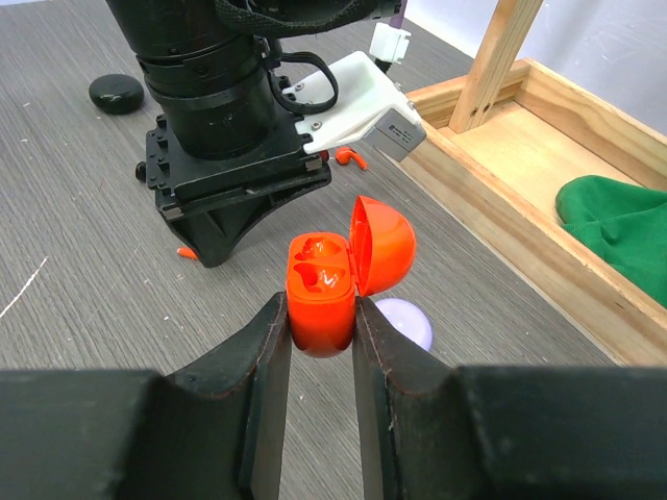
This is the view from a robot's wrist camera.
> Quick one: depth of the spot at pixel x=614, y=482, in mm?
29 mm.
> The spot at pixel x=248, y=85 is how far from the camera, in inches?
7.4 in.
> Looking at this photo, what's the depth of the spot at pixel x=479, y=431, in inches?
1.3 in.
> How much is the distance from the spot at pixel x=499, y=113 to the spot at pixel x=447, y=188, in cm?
19.0 cm.
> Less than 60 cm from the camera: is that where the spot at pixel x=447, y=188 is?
Yep.
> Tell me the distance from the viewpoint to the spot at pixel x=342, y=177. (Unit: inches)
15.0 in.
